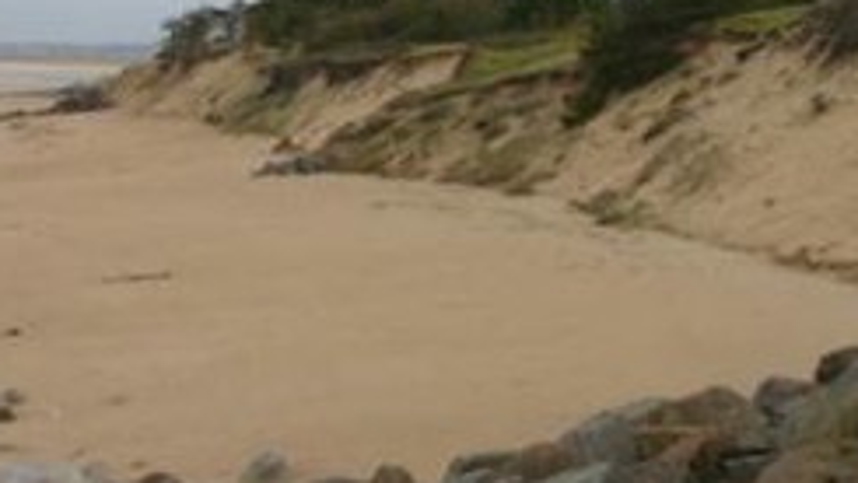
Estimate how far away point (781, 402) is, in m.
10.477
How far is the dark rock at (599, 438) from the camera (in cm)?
958.2
